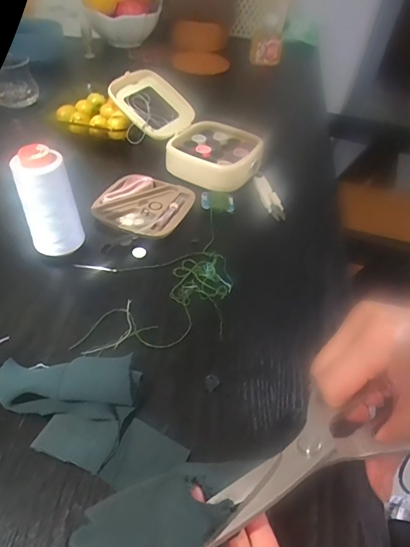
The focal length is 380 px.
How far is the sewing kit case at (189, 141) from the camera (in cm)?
56.1
